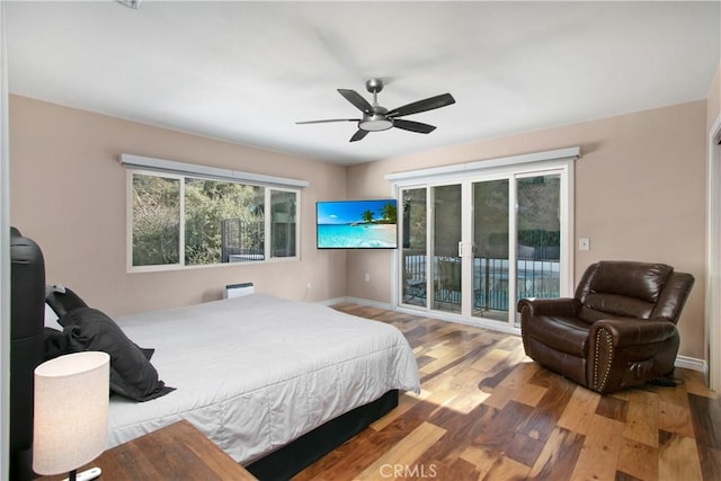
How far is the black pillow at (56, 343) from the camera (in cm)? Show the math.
Edge pixels: (46, 326), (46, 360)
Actual size ≈ 13.0 cm
Size in the image = 360 - 326 = 34 px
Focal length ≈ 330 px
Depth = focal length × actual size / size in the image = 330 × 13.0 / 34 = 126.2 cm
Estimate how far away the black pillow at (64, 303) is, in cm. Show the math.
Edge pixels: (46, 287), (87, 306)
Actual size ≈ 25.7 cm
Size in the image = √((87 - 46)² + (306 - 287)²) = 45 px
Depth = focal length × actual size / size in the image = 330 × 25.7 / 45 = 188.5 cm
